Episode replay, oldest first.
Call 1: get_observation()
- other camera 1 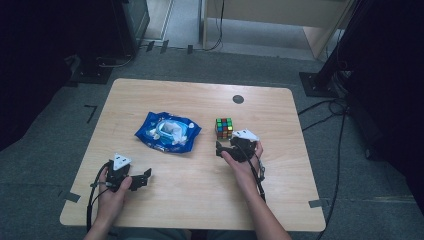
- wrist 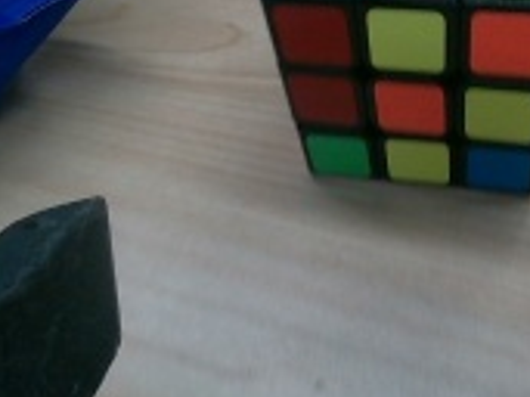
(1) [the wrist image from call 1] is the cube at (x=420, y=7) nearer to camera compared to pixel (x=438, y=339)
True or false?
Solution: true
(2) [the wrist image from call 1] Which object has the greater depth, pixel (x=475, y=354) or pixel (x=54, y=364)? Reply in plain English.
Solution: Probably pixel (x=475, y=354).
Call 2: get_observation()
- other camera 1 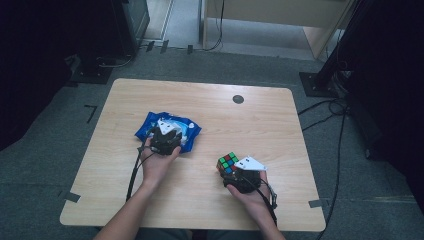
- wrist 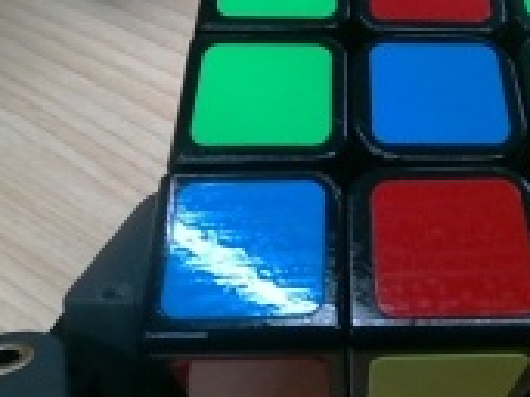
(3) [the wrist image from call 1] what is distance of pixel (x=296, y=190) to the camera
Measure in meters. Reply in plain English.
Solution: It's 0.169 m away.
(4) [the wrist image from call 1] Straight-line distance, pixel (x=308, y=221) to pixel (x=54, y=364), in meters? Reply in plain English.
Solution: 0.091 m
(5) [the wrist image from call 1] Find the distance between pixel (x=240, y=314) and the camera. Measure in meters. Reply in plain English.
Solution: About 0.153 m.
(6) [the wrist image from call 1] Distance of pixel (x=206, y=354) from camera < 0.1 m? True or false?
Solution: false
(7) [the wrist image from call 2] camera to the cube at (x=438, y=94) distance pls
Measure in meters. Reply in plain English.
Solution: Maybe 0.074 m.
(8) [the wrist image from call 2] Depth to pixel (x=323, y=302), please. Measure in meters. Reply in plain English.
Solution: Around 0.062 m.
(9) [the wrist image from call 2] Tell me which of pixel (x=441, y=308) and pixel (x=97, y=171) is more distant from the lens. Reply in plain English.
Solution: Pixel (x=97, y=171) lies farther out.
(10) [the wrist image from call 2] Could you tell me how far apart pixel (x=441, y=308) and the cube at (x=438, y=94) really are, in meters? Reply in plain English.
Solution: Around 0.026 m.
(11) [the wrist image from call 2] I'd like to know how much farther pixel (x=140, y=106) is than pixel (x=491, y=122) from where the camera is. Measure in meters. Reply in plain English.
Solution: by 0.119 m
